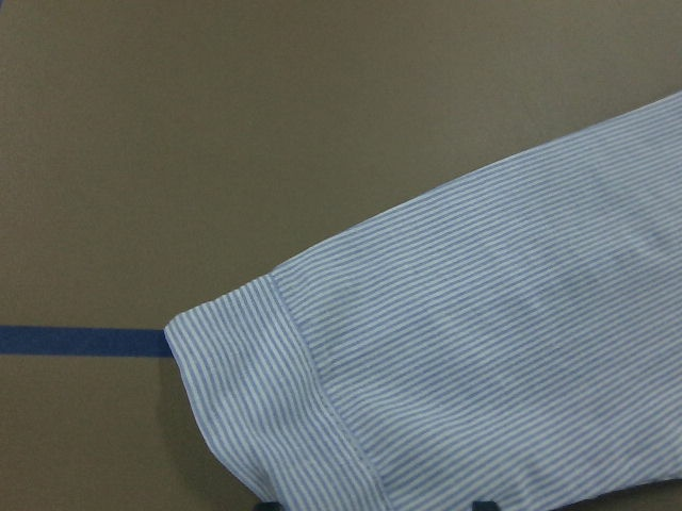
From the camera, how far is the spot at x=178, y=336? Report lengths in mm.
About 173 mm from the camera.
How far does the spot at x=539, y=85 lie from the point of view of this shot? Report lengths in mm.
Roughly 245 mm from the viewpoint.
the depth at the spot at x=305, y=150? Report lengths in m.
About 0.211 m.
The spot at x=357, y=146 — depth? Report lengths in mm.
It's roughly 216 mm from the lens.
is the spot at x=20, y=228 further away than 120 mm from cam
Yes
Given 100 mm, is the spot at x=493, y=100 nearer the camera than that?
No
